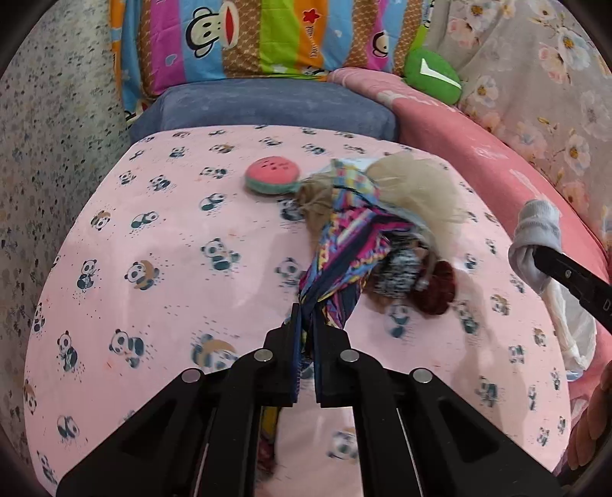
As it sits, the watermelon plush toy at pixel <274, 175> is 3.7 cm tall.
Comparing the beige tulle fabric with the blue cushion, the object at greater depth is the blue cushion.
